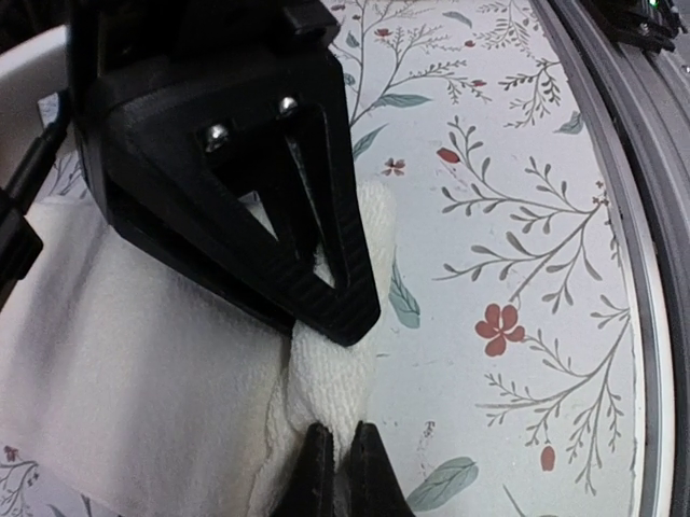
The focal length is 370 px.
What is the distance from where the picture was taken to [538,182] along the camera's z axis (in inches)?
5.66

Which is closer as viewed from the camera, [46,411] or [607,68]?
[46,411]

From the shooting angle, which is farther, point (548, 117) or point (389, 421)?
point (548, 117)

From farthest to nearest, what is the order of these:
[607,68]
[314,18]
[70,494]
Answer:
[607,68] > [70,494] > [314,18]

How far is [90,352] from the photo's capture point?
0.427ft

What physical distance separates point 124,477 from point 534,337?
160 millimetres

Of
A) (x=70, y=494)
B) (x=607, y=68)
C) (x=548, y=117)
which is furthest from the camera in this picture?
(x=607, y=68)

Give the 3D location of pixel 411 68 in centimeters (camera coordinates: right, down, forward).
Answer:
(4.0, -10.6, 18.9)

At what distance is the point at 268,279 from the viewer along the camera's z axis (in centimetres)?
8.2

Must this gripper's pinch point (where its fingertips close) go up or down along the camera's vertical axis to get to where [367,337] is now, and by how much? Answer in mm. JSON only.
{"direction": "up", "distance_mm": 27}

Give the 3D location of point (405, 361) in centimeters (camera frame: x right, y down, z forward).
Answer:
(2.2, 3.6, 11.8)

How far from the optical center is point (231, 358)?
122 mm

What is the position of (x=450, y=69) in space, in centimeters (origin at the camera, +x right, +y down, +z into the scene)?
(6.2, -10.5, 18.5)

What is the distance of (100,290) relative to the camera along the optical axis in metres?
0.144

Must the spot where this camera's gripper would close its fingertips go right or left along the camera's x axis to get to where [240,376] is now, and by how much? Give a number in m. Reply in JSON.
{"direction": "left", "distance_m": 0.035}

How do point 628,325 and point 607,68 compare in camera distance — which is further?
point 607,68

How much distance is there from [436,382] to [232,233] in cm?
8.1

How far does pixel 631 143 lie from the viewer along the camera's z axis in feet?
0.505

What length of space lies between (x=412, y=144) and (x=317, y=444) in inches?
5.15

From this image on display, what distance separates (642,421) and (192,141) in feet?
0.537

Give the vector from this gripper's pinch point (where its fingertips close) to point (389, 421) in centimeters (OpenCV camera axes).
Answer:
(1.5, 0.2, 1.6)

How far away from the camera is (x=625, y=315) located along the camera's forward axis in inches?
4.40

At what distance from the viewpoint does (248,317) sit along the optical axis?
0.128 metres

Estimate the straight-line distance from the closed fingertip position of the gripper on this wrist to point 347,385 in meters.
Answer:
0.016

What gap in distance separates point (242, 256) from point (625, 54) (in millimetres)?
294

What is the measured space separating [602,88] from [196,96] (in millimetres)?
235

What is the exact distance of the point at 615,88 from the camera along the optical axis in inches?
6.85
